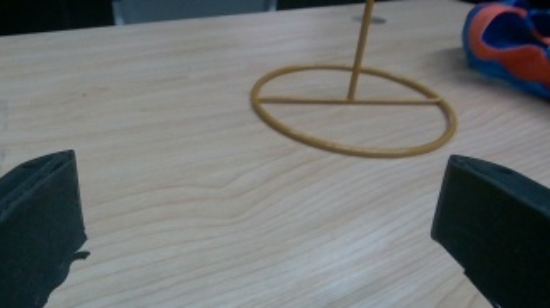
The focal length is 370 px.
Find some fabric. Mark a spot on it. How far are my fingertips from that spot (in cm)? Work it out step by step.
Where the fingertips would meet: pixel (256, 176), depth ≈ 11.2 cm
Fabric: pixel (521, 39), depth ≈ 31.7 cm
Ahead = object depth - fingertip depth = 31.7 - 11.2 = 20.5 cm
Right of the fingertips ≈ 25.0 cm
Down from the fingertips ≈ -10.6 cm
Total distance = √(ahead² + right² + down²) = √(20.5² + 25.0² + (-10.6)²) = 34.0 cm
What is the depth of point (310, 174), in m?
0.221
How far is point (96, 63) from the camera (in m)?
0.368
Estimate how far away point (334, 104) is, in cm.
30.1
